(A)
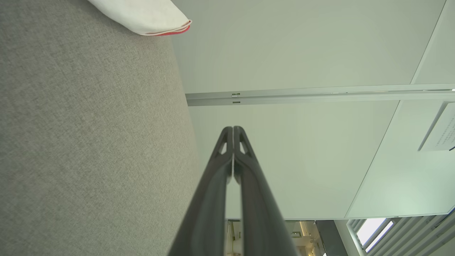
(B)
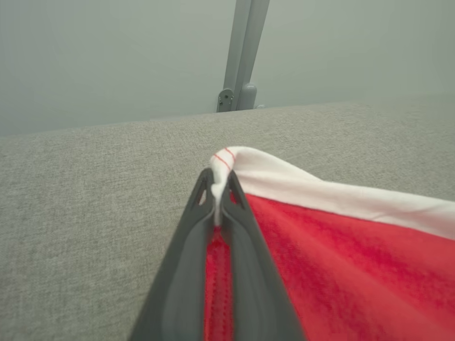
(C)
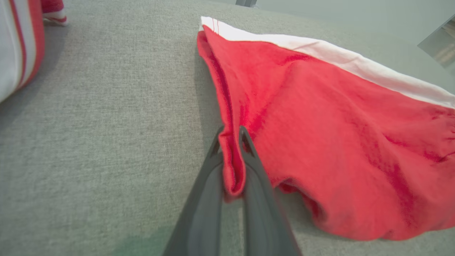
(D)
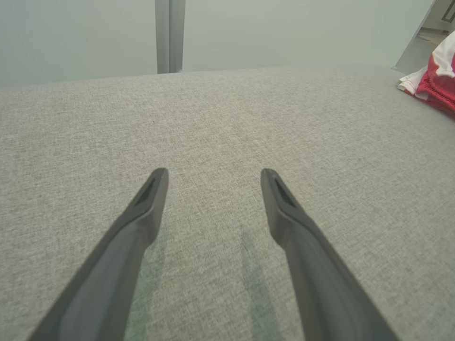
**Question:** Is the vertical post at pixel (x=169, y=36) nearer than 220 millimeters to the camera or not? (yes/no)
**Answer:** no

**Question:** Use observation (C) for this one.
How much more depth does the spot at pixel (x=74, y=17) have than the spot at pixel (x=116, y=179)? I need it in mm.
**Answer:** 43

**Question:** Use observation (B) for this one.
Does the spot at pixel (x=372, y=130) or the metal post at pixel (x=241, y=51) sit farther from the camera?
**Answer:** metal post at pixel (x=241, y=51)

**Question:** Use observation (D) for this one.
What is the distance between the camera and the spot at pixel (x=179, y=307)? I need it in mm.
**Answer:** 103

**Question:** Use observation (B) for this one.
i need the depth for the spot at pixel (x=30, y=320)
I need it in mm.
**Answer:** 84

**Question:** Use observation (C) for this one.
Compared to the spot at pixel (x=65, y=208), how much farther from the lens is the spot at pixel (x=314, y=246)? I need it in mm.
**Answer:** 29

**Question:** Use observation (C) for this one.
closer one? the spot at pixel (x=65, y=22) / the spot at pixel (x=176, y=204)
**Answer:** spot at pixel (x=176, y=204)

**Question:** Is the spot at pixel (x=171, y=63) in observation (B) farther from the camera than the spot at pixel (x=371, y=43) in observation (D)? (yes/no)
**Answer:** no

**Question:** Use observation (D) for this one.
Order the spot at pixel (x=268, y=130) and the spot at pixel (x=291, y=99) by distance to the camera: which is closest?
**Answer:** spot at pixel (x=268, y=130)

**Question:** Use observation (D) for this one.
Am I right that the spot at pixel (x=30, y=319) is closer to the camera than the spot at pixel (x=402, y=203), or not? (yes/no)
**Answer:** yes

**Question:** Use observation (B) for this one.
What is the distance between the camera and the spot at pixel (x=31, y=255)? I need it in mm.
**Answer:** 102

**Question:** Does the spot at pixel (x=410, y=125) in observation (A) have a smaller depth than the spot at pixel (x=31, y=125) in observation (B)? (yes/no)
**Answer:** no

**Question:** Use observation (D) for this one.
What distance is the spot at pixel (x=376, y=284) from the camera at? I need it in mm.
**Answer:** 133

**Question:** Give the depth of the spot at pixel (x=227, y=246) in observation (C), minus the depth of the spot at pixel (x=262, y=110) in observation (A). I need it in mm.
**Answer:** -655

